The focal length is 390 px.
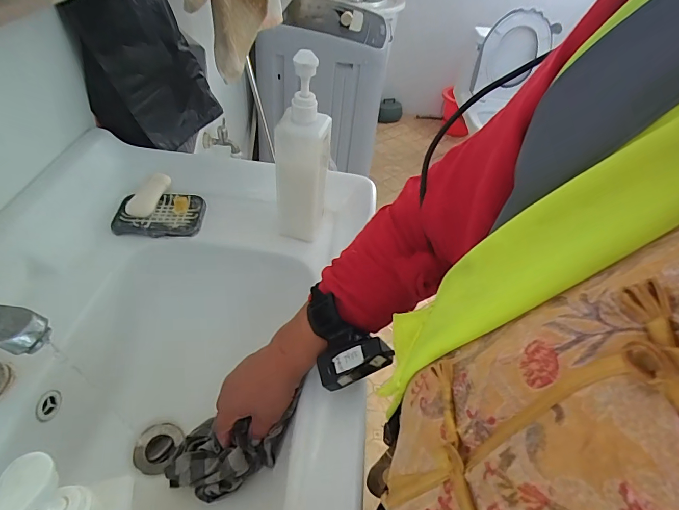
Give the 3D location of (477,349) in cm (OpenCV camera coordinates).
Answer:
(6.7, 4.6, 19.1)

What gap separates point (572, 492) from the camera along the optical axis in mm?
128

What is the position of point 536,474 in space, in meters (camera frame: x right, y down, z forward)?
(0.068, 0.075, 0.137)

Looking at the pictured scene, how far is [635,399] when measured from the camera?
0.12 metres

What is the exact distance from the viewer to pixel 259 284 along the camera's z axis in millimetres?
554

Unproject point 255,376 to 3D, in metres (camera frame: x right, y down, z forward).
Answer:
(-0.090, 0.129, 0.418)

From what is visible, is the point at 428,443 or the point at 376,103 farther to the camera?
the point at 376,103

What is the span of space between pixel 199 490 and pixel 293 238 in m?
0.34

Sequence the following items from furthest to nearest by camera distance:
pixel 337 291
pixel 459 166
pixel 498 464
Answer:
pixel 337 291 > pixel 459 166 > pixel 498 464

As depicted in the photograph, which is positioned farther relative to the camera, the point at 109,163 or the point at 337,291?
the point at 109,163

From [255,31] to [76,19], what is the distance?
15.40 inches

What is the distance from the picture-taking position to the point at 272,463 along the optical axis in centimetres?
43.9

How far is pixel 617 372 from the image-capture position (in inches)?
4.88

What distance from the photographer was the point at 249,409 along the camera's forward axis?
0.41 meters

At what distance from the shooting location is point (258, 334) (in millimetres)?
567

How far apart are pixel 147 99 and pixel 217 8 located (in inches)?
8.99

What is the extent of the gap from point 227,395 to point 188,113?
0.51m

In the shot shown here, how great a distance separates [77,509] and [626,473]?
11.49 inches

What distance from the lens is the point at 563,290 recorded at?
16.4 cm

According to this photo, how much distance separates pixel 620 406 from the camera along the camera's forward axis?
0.387ft

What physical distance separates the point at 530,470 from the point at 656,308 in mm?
68

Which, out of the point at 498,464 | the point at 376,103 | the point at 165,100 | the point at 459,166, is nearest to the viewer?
the point at 498,464

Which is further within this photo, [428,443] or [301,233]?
[301,233]
